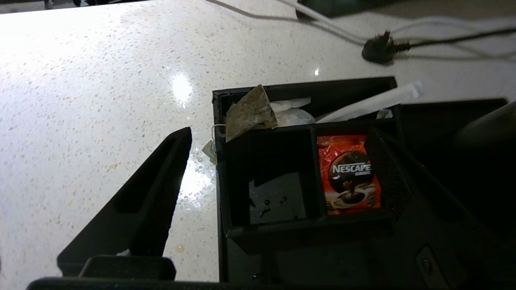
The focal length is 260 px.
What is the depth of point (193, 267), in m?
0.25
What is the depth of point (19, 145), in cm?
29.5
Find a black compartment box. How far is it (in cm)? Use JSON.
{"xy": [269, 187], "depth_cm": 27.2}
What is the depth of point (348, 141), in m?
0.24
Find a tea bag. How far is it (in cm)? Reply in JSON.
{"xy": [250, 115], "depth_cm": 20.2}
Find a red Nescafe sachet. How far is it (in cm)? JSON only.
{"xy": [350, 180], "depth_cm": 24.5}
